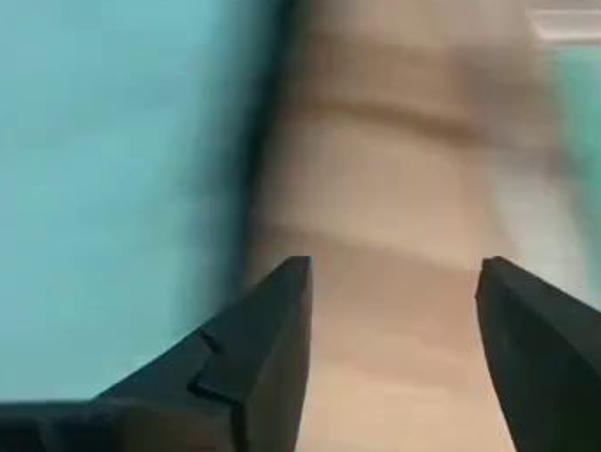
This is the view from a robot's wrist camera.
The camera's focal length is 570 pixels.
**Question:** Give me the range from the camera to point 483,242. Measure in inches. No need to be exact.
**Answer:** 7

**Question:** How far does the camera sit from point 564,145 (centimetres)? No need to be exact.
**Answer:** 15

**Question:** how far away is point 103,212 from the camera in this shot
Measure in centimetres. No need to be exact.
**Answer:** 18

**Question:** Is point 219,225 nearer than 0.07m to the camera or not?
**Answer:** nope

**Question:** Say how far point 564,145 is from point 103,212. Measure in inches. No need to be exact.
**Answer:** 5

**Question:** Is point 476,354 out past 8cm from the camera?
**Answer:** yep

